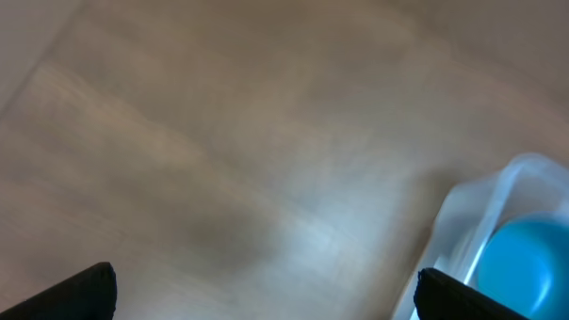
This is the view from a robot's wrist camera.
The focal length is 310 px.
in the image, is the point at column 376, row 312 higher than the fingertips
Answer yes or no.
No
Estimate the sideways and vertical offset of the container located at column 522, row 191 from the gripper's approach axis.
Right by 31.4 cm, down by 11.6 cm
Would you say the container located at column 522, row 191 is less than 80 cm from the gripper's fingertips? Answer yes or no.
Yes
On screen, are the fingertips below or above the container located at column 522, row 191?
Below
